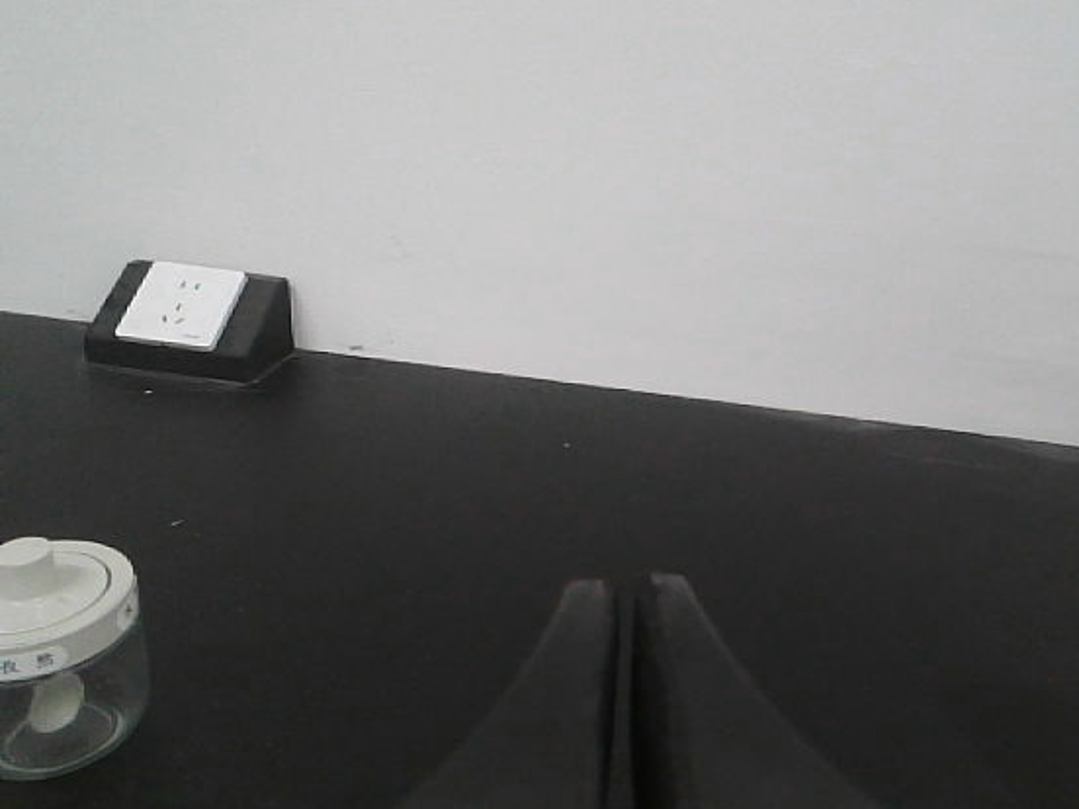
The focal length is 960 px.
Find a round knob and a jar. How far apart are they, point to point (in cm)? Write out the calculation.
Round knob: at (28, 567), depth ≈ 40.9 cm
Jar: at (71, 630), depth ≈ 39.9 cm
Gap in the image plane ≈ 3.4 cm
Depth gap = 40.9 − 39.9 = 1.0 cm
Straight-line distance = √(gap in the image plane² + depth gap²) = √(3.4² + 1.0²) = 3.5 cm
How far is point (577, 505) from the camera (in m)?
0.681
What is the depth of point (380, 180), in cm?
82.7
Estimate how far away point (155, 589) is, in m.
0.554
